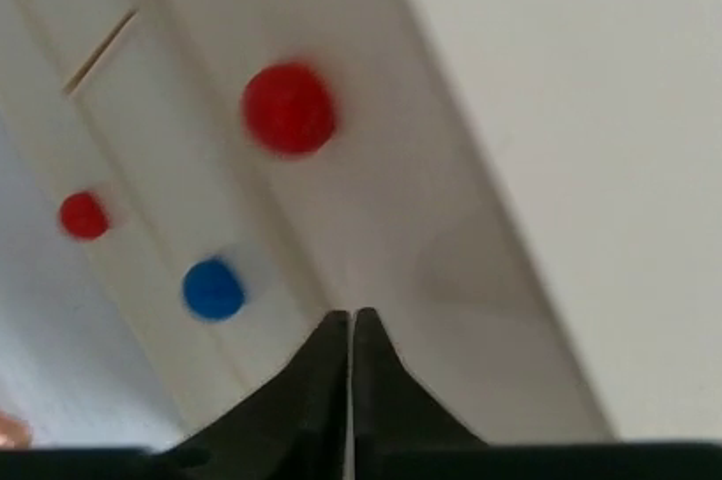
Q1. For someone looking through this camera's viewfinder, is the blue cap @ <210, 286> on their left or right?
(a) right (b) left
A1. (b) left

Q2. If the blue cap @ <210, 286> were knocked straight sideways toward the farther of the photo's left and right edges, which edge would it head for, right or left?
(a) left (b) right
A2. (b) right

